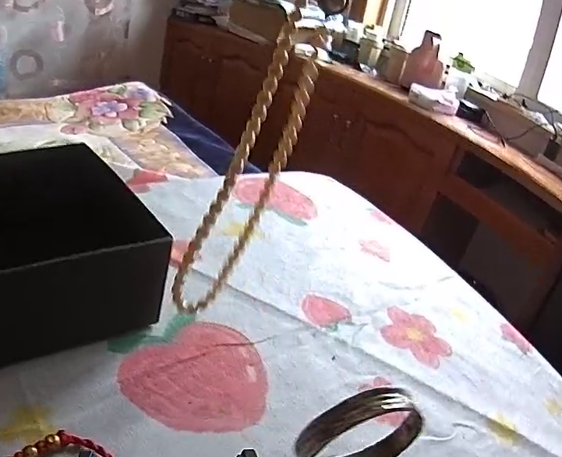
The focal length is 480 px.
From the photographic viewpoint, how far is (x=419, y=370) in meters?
0.286

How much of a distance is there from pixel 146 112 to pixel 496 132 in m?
1.125

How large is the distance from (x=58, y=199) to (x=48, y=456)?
0.603ft

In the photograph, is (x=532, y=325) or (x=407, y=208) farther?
(x=407, y=208)

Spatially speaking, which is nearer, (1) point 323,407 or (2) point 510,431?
(1) point 323,407

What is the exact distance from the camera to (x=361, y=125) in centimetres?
151.2

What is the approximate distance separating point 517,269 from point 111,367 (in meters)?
1.608

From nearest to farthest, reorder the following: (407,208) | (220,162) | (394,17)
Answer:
(220,162) → (407,208) → (394,17)

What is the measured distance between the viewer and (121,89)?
1393 millimetres

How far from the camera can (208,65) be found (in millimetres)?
2020

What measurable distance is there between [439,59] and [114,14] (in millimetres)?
1354

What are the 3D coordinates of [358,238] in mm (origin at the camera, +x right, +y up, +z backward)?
(67, -7, -413)

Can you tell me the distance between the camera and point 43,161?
0.281 metres

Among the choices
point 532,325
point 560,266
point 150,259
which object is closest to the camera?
point 150,259

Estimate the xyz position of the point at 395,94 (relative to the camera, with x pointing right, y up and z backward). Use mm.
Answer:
(370, 428, -1450)

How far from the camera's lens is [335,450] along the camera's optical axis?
0.702 ft

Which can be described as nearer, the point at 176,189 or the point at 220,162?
the point at 176,189

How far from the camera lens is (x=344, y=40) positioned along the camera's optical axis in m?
1.842

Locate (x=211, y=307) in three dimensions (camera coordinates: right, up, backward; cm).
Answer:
(-4.1, -4.6, -27.7)

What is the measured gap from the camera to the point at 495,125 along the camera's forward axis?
5.006ft

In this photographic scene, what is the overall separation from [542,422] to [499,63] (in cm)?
172.6

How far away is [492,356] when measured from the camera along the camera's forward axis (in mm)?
329

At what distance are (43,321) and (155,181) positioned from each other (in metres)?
0.664
